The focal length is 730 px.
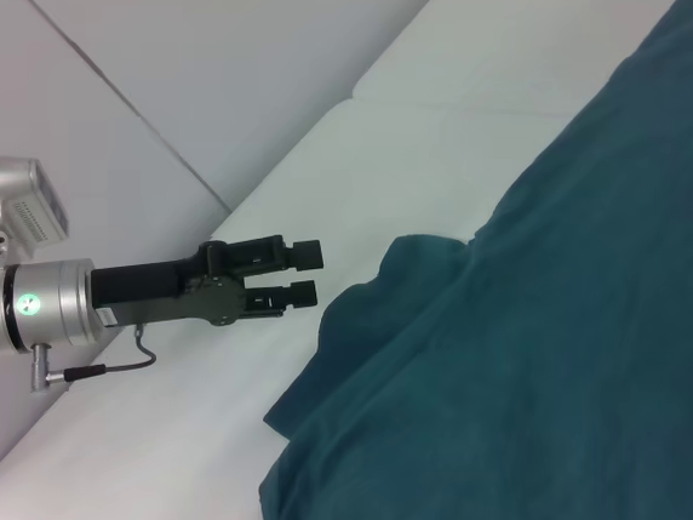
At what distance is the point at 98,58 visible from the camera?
26.92 inches

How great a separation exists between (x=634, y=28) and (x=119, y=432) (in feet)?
1.742

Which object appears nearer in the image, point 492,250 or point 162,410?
point 492,250

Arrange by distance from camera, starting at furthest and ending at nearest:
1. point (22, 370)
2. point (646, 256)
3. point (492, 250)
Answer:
point (22, 370), point (492, 250), point (646, 256)

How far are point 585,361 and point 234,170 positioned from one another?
1.617ft

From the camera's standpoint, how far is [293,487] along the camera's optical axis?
1.490ft

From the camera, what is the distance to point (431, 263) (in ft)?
1.681

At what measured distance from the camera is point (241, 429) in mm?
532

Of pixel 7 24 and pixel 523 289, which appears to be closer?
pixel 523 289

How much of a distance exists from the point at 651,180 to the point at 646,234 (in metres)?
0.044

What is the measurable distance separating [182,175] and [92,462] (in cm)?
29.6

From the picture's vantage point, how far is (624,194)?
0.455m

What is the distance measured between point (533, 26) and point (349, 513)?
1.515 ft

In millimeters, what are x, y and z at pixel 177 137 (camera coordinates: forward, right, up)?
(747, -172, 124)

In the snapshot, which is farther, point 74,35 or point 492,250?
point 74,35

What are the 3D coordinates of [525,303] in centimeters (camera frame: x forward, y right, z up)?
(44.2, 10.7, -2.6)

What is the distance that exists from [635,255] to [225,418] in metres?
0.312

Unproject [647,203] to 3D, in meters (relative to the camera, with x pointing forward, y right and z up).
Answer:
(0.440, 0.179, 0.034)

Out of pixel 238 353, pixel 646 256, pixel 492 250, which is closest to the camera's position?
pixel 646 256

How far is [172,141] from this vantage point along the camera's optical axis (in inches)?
29.34

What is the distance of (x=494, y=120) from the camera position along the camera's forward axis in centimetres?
59.9

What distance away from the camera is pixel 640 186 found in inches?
17.81

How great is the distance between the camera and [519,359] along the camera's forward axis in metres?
0.418
